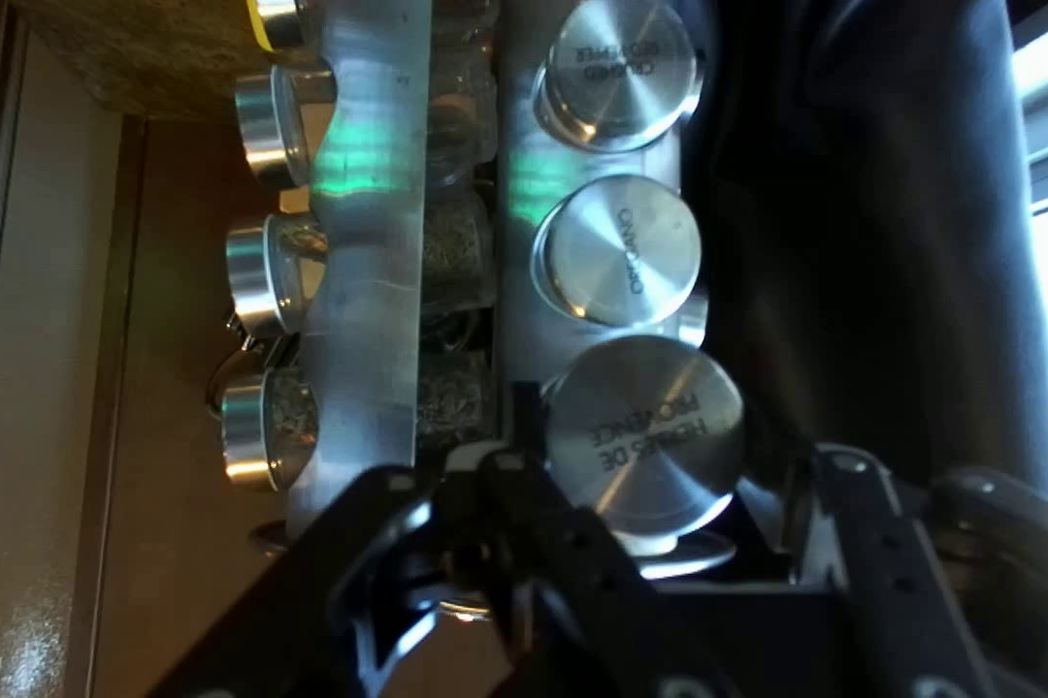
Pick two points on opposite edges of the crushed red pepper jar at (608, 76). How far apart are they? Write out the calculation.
True span ≈ 4.8 cm
Opposite edges: (540, 76), (696, 76)
Span in pixels = 696 - 540 = 156 px
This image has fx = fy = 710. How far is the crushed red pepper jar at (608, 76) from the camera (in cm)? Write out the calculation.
Distance from the camera = focal length · true span / span in pixels = 710 · 4.8 / 156 = 21.8 cm
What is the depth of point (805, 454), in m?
0.13
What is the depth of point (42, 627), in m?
0.62
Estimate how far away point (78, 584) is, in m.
0.63
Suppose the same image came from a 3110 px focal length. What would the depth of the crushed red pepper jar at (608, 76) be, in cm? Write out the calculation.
Distance from the camera = focal length · true span / span in pixels = 3110 · 4.8 / 156 = 95.7 cm
